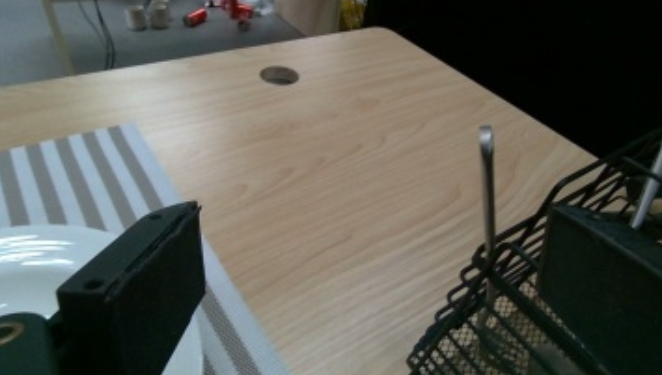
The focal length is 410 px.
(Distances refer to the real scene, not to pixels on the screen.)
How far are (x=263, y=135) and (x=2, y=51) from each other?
1977mm

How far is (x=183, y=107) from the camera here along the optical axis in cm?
43.9

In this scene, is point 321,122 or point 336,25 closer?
point 321,122

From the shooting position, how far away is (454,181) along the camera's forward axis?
1.317 ft

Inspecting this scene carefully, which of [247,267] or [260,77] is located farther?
[260,77]

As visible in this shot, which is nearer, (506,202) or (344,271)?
(344,271)

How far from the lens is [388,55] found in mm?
603

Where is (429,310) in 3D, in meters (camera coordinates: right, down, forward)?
(0.072, 0.089, 0.289)

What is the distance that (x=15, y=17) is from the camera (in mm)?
2003

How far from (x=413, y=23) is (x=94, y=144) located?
144.1cm

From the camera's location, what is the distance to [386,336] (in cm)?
27.0

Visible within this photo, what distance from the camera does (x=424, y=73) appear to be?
573mm

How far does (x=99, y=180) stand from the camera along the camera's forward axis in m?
0.344

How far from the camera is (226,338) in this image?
0.255 meters

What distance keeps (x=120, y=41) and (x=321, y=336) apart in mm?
2103

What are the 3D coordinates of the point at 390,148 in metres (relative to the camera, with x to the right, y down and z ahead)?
(0.063, -0.041, 0.430)

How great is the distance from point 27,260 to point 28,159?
0.148 m
